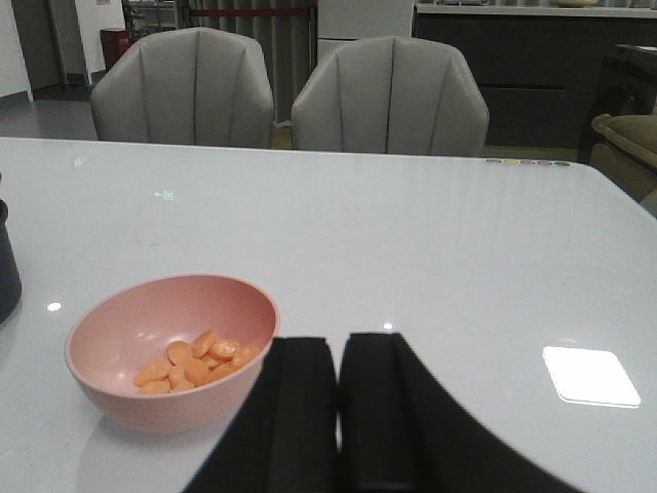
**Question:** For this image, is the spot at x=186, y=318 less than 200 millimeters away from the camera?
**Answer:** no

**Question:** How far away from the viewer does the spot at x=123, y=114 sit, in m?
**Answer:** 1.302 meters

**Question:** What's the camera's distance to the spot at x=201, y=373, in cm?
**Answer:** 35.7 centimeters

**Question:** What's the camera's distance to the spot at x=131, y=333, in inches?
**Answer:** 14.6 inches

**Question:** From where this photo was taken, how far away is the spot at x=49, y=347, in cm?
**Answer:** 40.3 centimeters

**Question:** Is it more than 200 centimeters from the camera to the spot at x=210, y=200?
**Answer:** no

